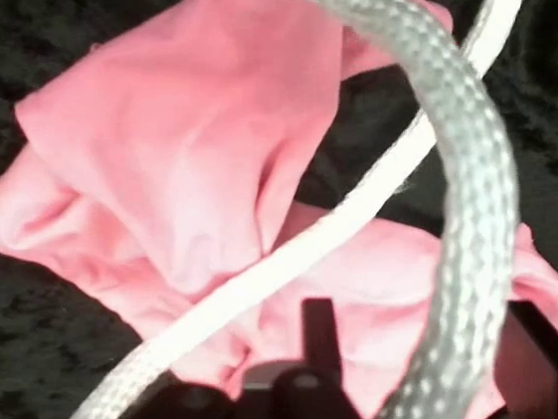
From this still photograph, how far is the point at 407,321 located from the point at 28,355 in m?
0.18

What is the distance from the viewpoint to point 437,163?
0.33 metres

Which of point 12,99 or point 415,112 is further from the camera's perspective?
point 415,112

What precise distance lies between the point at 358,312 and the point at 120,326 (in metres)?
0.12

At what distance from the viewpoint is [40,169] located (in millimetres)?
270

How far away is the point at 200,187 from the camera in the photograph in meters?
0.26

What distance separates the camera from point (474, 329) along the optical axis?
13.3 cm

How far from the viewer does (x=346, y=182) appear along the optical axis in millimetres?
319

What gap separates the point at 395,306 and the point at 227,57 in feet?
0.45

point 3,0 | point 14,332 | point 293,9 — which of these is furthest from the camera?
point 14,332

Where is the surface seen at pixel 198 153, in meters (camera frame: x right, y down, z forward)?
(-0.028, -0.019, 0.258)

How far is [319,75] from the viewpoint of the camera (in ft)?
0.82

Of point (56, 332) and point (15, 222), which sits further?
point (56, 332)

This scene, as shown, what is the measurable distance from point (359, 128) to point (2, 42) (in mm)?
144

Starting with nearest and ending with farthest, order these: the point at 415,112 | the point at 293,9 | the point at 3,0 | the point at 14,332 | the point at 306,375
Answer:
the point at 306,375
the point at 293,9
the point at 3,0
the point at 415,112
the point at 14,332

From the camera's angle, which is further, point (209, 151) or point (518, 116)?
point (518, 116)

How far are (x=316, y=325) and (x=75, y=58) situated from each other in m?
0.18

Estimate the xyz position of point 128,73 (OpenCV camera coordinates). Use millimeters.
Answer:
(-49, -45, 243)

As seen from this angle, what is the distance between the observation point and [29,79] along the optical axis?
0.28 m

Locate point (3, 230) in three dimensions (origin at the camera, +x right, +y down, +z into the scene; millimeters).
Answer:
(-106, 8, 282)

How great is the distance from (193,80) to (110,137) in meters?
0.03

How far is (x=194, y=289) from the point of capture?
279 millimetres

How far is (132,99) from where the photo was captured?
246 millimetres
